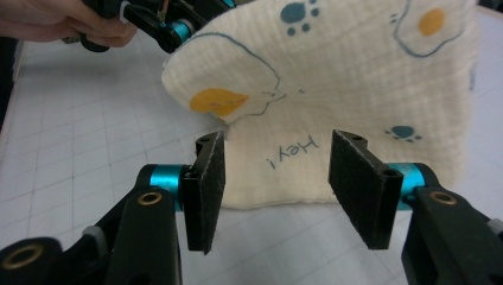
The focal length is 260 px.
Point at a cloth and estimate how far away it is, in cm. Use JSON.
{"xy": [300, 68], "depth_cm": 12.1}
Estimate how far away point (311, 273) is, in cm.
12.6
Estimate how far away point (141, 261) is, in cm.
4.9
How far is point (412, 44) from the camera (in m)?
0.105
